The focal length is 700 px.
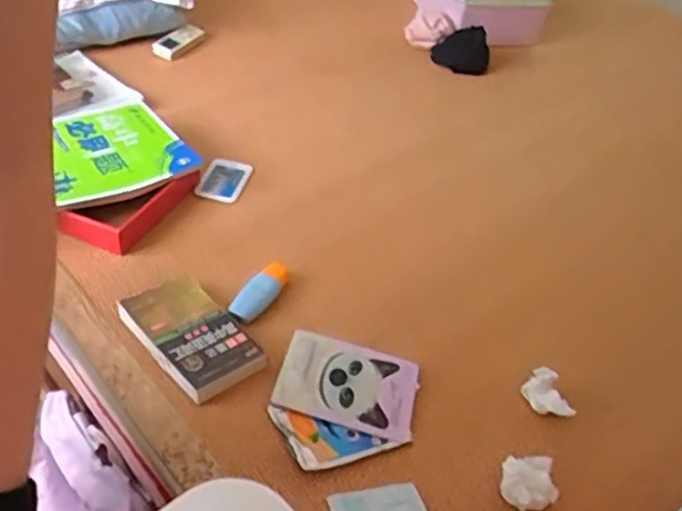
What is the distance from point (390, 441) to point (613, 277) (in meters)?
1.150

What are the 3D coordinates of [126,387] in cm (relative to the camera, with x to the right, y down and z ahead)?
(-24.6, 15.1, 79.3)

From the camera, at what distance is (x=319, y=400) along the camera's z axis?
80.6 cm

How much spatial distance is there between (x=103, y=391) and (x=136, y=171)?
0.379 meters

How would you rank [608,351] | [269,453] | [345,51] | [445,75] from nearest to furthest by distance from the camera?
[269,453] < [608,351] < [445,75] < [345,51]

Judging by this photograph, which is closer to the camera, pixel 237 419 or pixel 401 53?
pixel 237 419

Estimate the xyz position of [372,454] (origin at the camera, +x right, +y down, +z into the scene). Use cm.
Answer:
(3.3, 21.6, 76.4)

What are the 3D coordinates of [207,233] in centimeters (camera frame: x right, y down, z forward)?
(-20.0, -3.3, 104.4)

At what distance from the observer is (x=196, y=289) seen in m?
0.892

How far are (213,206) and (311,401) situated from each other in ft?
1.299

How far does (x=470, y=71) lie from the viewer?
1.480 m

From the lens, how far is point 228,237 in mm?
1038

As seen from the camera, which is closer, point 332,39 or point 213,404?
point 213,404

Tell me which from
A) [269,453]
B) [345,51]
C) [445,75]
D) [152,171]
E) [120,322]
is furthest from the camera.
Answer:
[345,51]

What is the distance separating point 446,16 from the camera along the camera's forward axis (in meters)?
1.524

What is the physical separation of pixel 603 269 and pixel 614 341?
1.243ft

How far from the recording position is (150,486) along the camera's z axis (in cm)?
75.7

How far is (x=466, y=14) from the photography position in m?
1.543

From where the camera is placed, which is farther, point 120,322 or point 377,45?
point 377,45

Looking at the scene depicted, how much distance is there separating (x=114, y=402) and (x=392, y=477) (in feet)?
1.045

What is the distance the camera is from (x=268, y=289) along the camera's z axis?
93.3cm

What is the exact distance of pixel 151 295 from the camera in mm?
893

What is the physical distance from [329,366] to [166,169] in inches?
16.02
